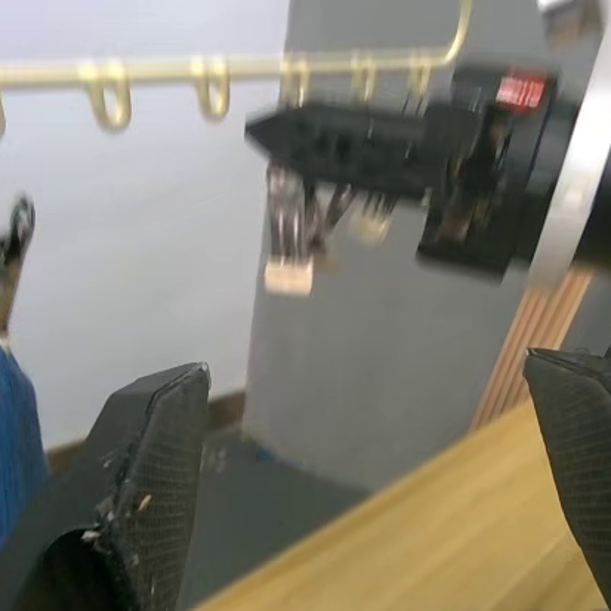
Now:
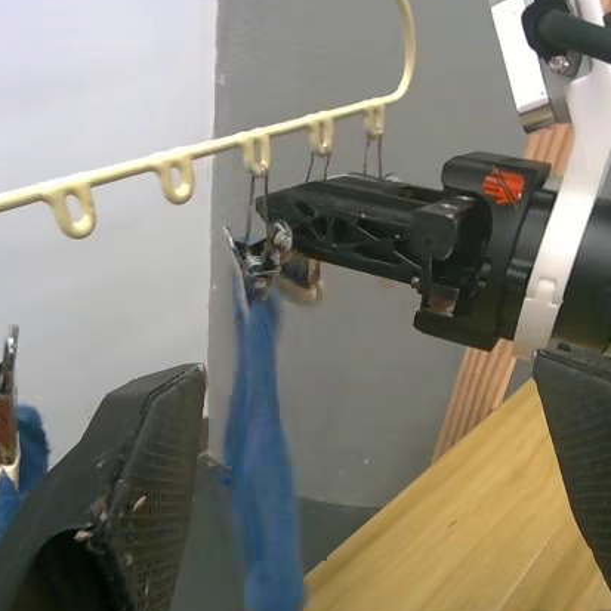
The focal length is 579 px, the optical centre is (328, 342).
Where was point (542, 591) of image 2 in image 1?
[566, 562]
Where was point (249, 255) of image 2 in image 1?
moved
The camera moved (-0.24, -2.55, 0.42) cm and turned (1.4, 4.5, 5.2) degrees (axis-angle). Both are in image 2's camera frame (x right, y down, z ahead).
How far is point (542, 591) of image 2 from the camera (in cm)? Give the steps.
In image 1: (566, 562)
Lens distortion: small
Without the rotation = (566, 562) rotated by (-1.4, -4.5, -5.2) degrees = (535, 551)
Parallax in y = 551 − 591 = -40 px
Pixels from centre = 551 − 342 = 209 px
Depth = (focal length × move down − pixels from centre × move ahead) ÷ parallax = (579 × (-2.55) − 209 × 0.42) ÷ (-40) = (-1476.45 − 87.78) ÷ (-40) = -1564.23 ÷ (-40) = 39.1 cm
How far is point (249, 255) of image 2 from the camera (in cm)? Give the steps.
In image 1: it moved, so can't triangulate
Estimated depth ≈ 17.5 cm
